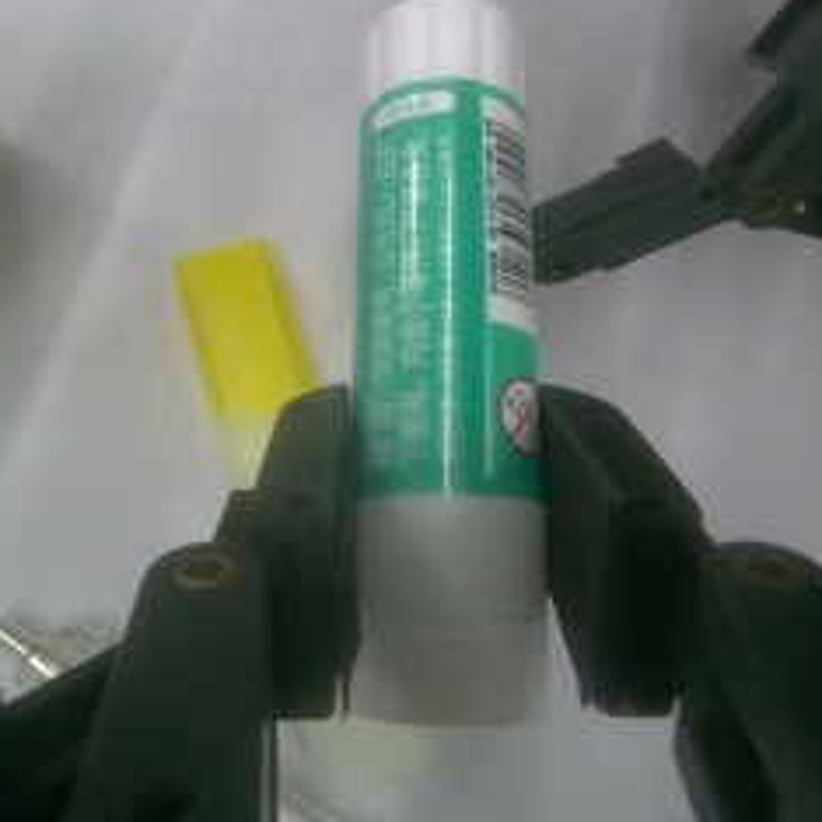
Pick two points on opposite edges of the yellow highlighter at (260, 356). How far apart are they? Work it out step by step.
Real span ≈ 2.2 cm
Opposite edges: (200, 374), (297, 346)
Apparent span = √((297 - 200)² + (374 - 346)²) = 101 px
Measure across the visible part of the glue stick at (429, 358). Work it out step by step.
Real span ≈ 2.2 cm
Opposite edges: (358, 358), (533, 358)
Apparent span = 533 - 358 = 175 px
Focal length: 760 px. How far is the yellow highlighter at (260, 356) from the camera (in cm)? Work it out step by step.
Depth = focal length × real span / apparent span = 760 × 2.2 / 101 = 16.6 cm
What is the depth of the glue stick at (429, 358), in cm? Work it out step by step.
Depth = focal length × real span / apparent span = 760 × 2.2 / 175 = 9.6 cm
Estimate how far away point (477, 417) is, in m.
0.090
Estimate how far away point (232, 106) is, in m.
0.199
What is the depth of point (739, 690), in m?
0.062
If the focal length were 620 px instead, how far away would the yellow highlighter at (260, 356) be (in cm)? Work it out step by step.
Depth = focal length × real span / apparent span = 620 × 2.2 / 101 = 13.5 cm
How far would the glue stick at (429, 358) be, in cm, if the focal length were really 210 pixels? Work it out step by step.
Depth = focal length × real span / apparent span = 210 × 2.2 / 175 = 2.6 cm
